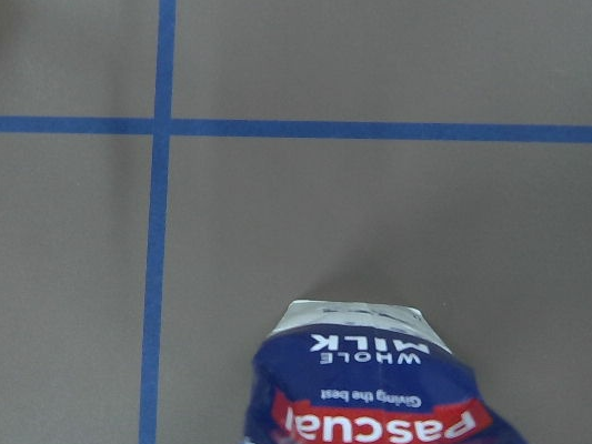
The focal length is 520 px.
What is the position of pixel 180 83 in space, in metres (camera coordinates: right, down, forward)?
(-0.068, -0.082, 0.308)

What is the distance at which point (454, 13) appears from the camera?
0.296m

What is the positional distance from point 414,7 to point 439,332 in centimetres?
18.8

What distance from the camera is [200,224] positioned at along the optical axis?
0.302 meters

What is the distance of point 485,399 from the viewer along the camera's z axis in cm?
28.4

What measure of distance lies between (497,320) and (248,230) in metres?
0.149

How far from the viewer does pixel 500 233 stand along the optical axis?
287 mm

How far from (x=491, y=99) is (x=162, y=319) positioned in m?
0.227

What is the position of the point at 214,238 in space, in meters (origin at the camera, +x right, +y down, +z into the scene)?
(-0.047, 0.009, 0.301)

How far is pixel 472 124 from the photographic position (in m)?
0.292

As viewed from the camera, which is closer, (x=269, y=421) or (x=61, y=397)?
(x=269, y=421)

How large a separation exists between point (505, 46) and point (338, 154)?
0.376 feet

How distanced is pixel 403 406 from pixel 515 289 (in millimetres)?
178

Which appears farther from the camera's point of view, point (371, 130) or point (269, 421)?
point (371, 130)

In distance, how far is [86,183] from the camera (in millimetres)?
309

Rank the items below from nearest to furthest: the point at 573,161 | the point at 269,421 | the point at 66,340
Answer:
the point at 269,421, the point at 573,161, the point at 66,340

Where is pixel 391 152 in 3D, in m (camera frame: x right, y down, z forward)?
(0.055, -0.040, 0.295)

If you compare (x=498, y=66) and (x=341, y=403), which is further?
(x=498, y=66)

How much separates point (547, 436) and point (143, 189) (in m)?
0.267

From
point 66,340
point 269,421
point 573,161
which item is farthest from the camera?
point 66,340

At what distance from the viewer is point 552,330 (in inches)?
11.09

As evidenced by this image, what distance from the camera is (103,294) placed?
0.305m

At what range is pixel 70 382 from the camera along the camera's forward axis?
304 mm
